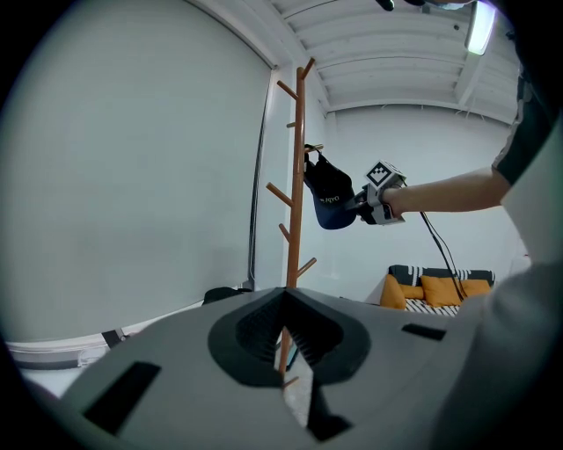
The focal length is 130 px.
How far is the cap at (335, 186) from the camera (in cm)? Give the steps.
Actual span ≈ 13.5 cm
Edges: (312, 194), (351, 182)
Apparent span = √((351 - 312)² + (194 - 182)²) = 41 px
Distance from the camera = focal length · actual span / apparent span = 130 · 13.5 / 41 = 42.8 cm
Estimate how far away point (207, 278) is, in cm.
63.0
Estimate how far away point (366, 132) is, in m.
1.286
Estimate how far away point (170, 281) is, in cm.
46.5
